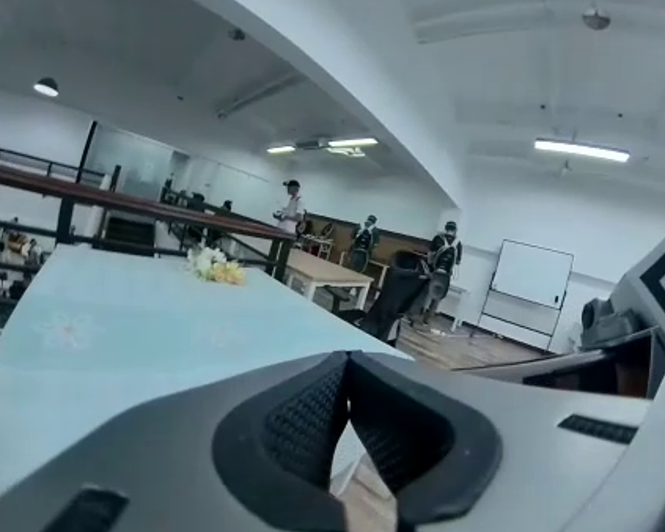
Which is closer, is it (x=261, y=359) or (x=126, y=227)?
(x=261, y=359)

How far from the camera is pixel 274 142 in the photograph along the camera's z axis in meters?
5.499

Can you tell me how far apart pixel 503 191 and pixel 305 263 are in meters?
3.763

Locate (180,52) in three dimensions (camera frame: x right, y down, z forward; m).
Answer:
(-2.820, -3.711, 2.855)

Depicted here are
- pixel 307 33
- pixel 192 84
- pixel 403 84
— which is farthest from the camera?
pixel 192 84

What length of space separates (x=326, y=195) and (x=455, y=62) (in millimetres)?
3983

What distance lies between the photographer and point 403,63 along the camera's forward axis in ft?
6.002

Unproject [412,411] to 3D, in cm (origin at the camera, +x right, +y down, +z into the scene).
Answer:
(2.5, 4.7, 6.9)

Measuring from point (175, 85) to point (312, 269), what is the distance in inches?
226.49

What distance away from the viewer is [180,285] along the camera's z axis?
0.803 m

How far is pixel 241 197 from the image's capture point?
556.9cm

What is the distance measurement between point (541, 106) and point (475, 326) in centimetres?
359.9

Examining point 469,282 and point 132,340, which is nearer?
point 132,340

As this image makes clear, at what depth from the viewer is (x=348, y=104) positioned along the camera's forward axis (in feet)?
5.476

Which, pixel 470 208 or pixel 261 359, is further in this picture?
pixel 470 208

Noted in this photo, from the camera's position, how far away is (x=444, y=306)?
13.566 feet

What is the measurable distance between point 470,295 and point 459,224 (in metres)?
1.300

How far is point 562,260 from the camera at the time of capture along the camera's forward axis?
2866 mm

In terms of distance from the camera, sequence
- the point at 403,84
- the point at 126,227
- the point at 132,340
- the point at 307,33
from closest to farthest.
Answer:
the point at 132,340
the point at 307,33
the point at 403,84
the point at 126,227

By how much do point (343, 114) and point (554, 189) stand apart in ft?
13.595

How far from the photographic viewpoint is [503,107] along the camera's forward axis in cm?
243.2

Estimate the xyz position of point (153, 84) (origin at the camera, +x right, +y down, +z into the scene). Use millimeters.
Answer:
(-4076, -3886, 3668)

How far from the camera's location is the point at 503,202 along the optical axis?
350.2cm
